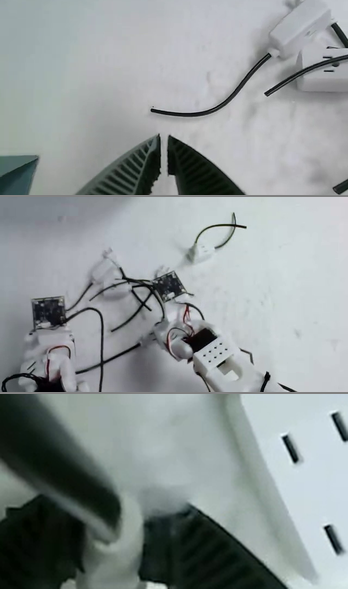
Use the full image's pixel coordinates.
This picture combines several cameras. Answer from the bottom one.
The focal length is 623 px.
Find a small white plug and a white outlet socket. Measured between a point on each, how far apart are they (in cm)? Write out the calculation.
Small white plug: at (109, 565), depth ≈ 12.2 cm
White outlet socket: at (326, 463), depth ≈ 13.8 cm
Difference across the image ≈ 5.1 cm
Depth difference = 13.8 − 12.2 = 1.6 cm
Straight-line distance = √(difference across the image² + depth difference²) = √(5.1² + 1.6²) = 5.3 cm
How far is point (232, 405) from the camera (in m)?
0.146
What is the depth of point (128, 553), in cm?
12.1
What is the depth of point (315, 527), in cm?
13.8
